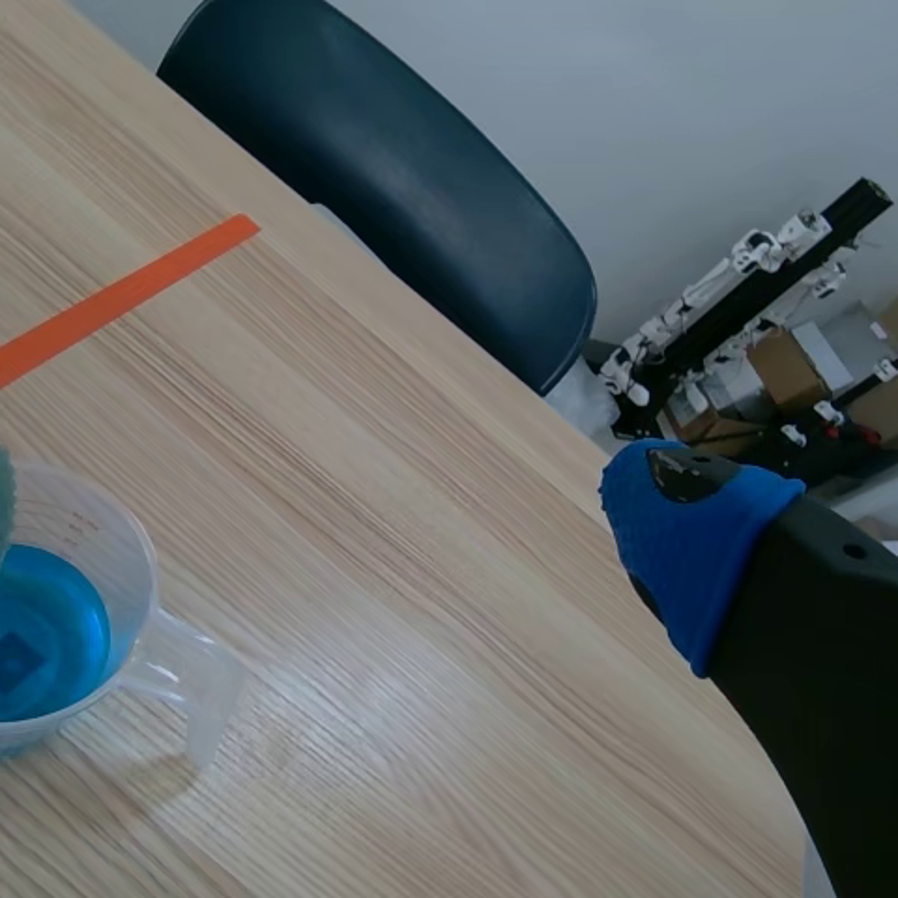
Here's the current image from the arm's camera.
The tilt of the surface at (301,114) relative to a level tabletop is 75 degrees.
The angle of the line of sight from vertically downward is 48 degrees.
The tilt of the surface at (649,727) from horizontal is 0 degrees.
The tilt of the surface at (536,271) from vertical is 40 degrees.
